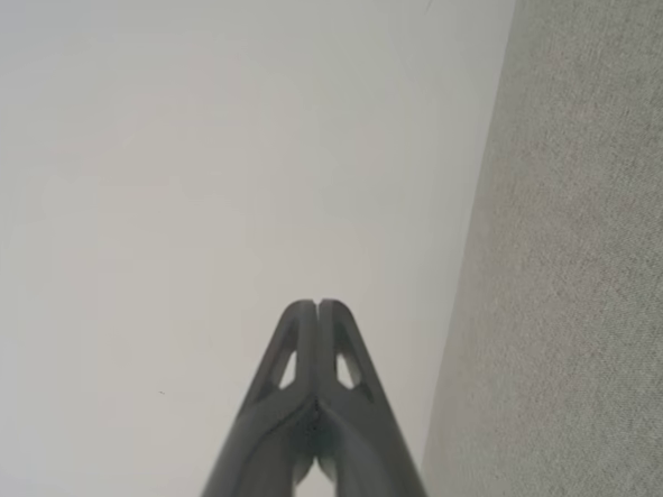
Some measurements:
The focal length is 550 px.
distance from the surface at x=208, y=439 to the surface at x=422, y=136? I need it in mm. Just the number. 415
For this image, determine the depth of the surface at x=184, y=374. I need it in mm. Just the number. 609
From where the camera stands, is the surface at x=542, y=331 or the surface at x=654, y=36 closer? surface at x=654, y=36
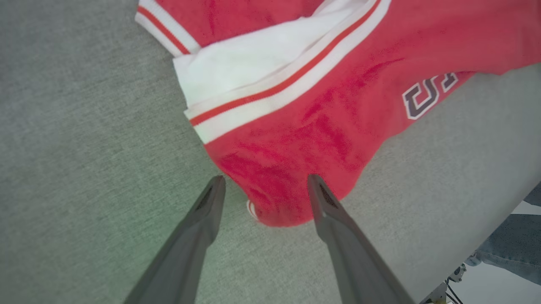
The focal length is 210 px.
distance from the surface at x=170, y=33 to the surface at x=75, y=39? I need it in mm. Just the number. 60
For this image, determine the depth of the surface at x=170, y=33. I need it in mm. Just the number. 130
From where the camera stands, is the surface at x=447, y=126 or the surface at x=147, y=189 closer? surface at x=147, y=189
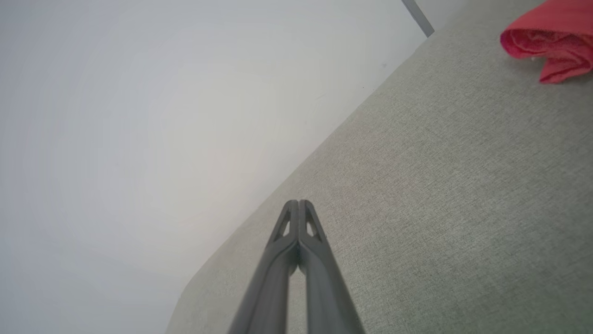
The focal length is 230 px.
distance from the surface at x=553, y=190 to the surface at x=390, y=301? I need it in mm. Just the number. 126
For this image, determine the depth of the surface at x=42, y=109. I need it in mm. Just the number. 437
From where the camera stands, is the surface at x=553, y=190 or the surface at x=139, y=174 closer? surface at x=553, y=190
